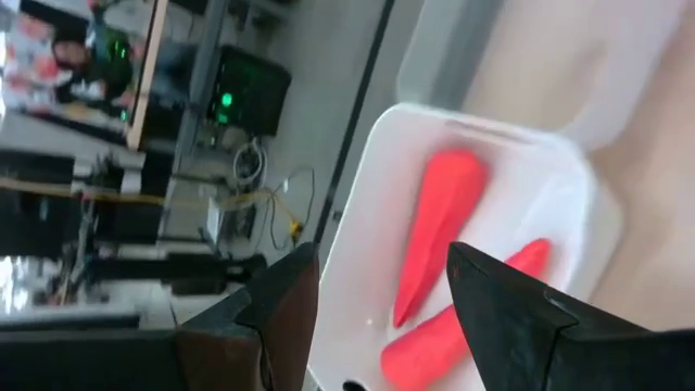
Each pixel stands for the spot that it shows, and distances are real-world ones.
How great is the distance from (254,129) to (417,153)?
2371mm

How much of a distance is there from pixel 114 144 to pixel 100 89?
0.46 metres

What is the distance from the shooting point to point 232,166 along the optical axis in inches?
108.27

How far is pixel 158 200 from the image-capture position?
2752 millimetres

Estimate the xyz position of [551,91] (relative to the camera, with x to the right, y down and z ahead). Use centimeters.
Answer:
(13.0, -7.0, 22.6)

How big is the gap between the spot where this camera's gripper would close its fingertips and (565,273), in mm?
139

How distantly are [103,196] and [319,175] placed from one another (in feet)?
5.14

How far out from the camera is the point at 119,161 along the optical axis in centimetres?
259.5

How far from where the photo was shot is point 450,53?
0.26 m

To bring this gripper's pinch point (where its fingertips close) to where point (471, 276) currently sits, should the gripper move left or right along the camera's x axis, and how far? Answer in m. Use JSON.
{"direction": "right", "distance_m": 0.020}

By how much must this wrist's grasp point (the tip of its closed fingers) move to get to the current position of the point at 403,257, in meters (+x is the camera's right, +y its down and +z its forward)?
(0.032, 0.028, 0.173)

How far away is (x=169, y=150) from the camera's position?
2.67 metres

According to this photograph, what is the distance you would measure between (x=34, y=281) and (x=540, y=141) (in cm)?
333.6

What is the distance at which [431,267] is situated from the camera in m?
0.26

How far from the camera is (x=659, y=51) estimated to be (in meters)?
0.18

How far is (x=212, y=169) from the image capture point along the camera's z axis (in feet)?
9.33

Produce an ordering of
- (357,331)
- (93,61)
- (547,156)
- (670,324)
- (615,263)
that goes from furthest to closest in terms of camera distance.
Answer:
(93,61)
(357,331)
(547,156)
(615,263)
(670,324)

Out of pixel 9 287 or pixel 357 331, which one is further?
pixel 9 287

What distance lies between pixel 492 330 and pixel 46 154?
9.780 feet

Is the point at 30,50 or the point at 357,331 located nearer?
the point at 357,331

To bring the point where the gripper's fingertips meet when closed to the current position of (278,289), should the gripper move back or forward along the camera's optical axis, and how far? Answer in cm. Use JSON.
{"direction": "back", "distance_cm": 3.5}

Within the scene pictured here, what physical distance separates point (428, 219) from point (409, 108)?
85 mm

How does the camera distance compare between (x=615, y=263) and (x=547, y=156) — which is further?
(x=547, y=156)

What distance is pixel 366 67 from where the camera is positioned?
1785 millimetres

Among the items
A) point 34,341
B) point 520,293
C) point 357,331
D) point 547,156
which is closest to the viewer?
point 34,341

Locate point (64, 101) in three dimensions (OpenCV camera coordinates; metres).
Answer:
(-2.170, -0.741, 2.634)

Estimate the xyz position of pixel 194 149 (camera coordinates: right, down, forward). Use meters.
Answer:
(-1.201, -0.385, 2.697)
